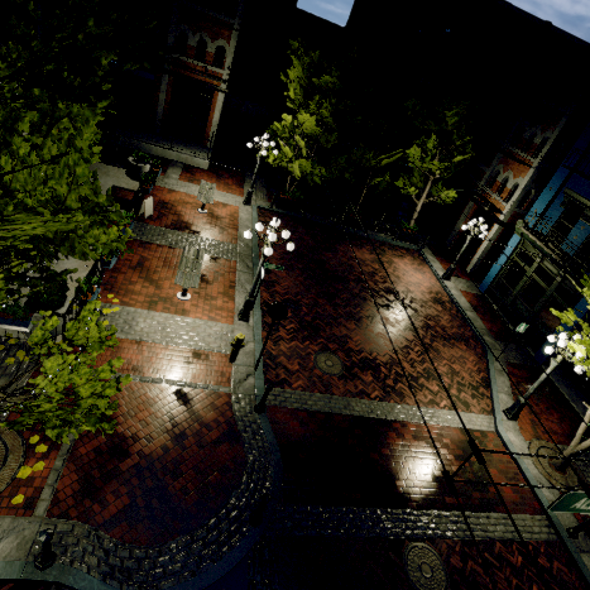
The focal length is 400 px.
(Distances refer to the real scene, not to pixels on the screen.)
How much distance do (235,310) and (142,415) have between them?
473 cm

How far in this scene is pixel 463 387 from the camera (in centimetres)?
1425

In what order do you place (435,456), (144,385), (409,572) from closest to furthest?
(409,572), (144,385), (435,456)

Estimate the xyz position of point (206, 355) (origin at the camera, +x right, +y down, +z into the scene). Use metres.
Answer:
(-2.43, 1.64, 11.55)

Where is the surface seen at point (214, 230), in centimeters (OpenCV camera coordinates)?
(-339, -278, 1715)

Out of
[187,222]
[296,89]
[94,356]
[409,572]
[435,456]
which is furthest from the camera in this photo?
[296,89]

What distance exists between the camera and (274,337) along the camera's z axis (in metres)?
13.2

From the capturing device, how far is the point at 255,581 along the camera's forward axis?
7825 millimetres

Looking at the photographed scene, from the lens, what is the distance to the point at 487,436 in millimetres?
12666

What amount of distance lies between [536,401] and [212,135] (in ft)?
65.8

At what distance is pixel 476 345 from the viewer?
1677 cm

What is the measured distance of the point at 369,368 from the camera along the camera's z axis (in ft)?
44.2

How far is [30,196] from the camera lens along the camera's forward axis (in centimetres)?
383

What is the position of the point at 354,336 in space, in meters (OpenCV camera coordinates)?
(2.16, 1.45, 14.58)

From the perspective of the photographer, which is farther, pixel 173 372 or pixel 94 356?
pixel 173 372

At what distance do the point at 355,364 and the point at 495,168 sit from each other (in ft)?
51.8

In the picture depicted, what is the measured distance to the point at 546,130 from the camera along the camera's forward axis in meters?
18.9

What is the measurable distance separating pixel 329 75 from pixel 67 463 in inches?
648

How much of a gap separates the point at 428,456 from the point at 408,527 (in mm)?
2261

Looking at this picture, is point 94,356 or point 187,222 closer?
point 94,356

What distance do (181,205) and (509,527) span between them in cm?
1623

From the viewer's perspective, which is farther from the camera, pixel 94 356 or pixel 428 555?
pixel 428 555

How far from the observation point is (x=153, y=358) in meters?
10.9
